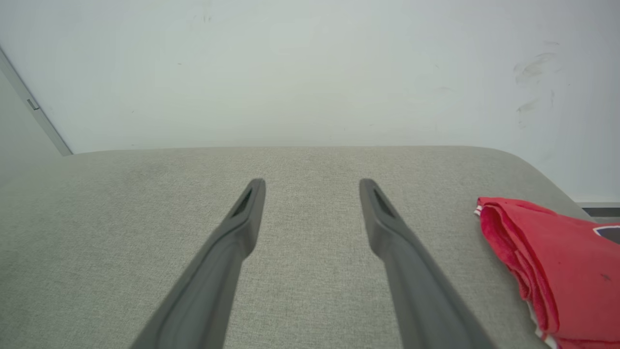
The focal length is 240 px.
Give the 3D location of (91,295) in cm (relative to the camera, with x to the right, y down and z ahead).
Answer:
(-23.4, 13.3, 24.4)

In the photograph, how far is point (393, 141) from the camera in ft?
2.120

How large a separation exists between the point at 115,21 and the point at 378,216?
2.611 ft

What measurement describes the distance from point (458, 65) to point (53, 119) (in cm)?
122.3

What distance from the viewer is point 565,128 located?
0.572m

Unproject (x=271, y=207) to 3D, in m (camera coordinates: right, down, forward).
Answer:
(-0.052, 0.049, 0.333)

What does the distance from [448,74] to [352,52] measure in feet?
0.751

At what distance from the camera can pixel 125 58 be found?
0.612 meters

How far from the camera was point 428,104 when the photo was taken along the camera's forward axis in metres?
0.583

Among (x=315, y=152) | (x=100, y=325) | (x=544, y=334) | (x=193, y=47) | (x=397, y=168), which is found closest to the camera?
(x=544, y=334)

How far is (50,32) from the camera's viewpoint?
1.943ft

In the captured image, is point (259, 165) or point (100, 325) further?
point (259, 165)

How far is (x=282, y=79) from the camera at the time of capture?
23.30 inches

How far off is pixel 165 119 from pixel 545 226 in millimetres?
838

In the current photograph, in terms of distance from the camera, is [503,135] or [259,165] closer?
[259,165]

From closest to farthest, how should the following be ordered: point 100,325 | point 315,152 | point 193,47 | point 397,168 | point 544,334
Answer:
1. point 544,334
2. point 100,325
3. point 397,168
4. point 315,152
5. point 193,47

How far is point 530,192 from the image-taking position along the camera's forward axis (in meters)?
0.340

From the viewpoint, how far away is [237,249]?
75mm

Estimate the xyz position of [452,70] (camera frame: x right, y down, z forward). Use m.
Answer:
(0.328, -0.233, 0.536)

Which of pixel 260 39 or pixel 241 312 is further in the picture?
pixel 260 39

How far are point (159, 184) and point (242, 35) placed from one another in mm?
385

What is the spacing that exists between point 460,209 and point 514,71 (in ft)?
1.441

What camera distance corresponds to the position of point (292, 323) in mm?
214
